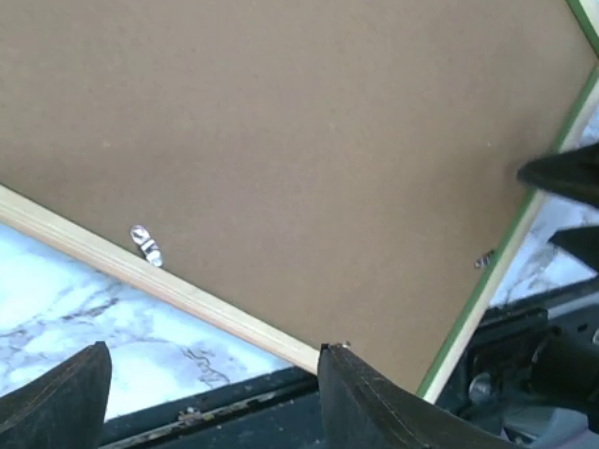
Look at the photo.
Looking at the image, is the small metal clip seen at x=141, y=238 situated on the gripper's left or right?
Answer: Left.
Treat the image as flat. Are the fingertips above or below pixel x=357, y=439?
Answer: Above.
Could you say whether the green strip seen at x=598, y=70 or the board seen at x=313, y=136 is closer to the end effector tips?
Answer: The board.
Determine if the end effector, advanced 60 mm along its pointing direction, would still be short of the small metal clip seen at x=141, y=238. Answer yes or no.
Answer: Yes.
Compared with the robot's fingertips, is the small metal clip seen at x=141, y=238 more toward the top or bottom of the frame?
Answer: Top.
